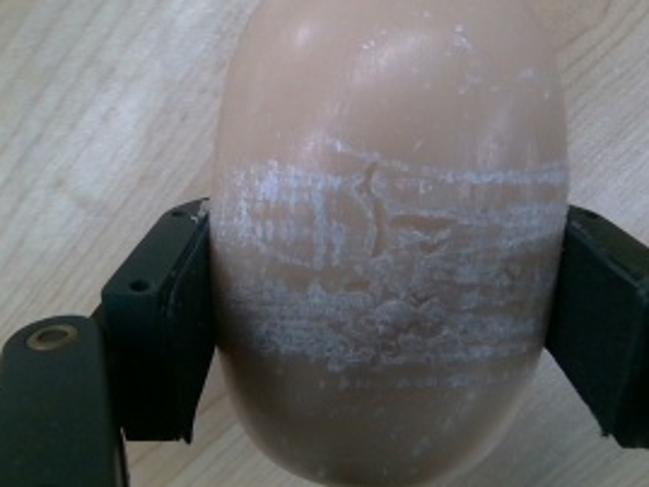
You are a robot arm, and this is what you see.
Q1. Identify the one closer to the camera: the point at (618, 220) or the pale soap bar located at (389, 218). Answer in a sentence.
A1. Between the point at (618, 220) and the pale soap bar located at (389, 218), the one more in the foreground is the pale soap bar located at (389, 218).

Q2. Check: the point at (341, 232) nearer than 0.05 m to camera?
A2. no

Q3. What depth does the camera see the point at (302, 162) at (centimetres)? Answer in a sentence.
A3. From the viewpoint of this photo, the point at (302, 162) is 6.8 cm away.

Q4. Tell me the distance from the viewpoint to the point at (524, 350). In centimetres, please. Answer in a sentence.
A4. The distance between the lens and the point at (524, 350) is 7.9 cm.

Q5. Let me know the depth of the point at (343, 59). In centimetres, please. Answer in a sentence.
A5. Along the camera's viewing axis, the point at (343, 59) is 6.6 cm out.

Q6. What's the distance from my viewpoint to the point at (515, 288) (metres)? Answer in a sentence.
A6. The distance from the camera to the point at (515, 288) is 0.074 m.

